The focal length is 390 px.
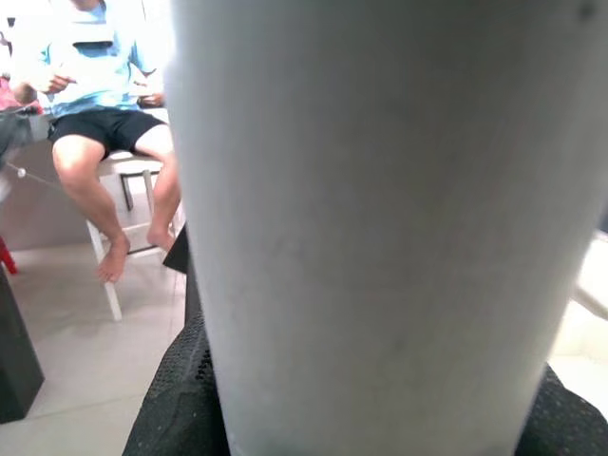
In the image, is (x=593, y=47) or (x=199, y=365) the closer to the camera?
(x=593, y=47)

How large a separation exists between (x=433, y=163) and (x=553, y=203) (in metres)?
0.018

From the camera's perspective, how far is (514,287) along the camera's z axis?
5.5 cm

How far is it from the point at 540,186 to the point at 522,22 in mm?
20

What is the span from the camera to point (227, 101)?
0.174 ft

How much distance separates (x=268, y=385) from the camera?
61 millimetres

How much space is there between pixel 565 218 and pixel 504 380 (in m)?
0.027

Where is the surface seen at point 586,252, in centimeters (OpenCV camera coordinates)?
(4.4, 0.5, 5.8)

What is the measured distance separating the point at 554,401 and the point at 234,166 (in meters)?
0.069

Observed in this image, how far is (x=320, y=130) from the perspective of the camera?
49 mm

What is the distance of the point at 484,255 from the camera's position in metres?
0.053

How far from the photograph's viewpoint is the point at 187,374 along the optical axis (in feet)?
0.225

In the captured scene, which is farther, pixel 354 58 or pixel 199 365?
pixel 199 365

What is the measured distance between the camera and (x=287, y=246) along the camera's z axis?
0.056 meters

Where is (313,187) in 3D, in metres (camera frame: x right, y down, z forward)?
(0.002, -0.005, 0.052)

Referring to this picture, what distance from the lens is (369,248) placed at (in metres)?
0.053

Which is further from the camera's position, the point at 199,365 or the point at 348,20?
the point at 199,365

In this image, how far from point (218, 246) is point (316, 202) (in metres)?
0.018

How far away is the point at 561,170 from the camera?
4.9cm

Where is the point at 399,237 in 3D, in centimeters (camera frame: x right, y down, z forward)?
(1.3, 0.2, 5.2)

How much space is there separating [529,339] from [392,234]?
0.099 feet
